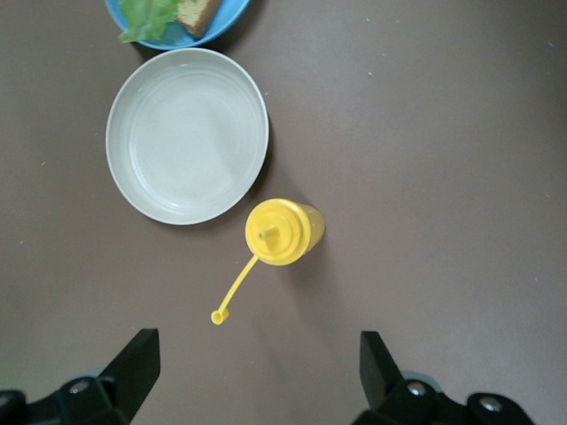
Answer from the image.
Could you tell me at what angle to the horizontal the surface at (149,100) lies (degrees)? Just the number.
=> 15
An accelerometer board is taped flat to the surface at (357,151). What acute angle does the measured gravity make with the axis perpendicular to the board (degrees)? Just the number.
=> 0
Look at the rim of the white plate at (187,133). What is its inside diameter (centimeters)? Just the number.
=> 18.7
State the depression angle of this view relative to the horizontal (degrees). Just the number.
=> 77
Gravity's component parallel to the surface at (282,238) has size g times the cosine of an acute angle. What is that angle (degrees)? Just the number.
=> 83
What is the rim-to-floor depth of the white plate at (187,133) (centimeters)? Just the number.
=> 1.9
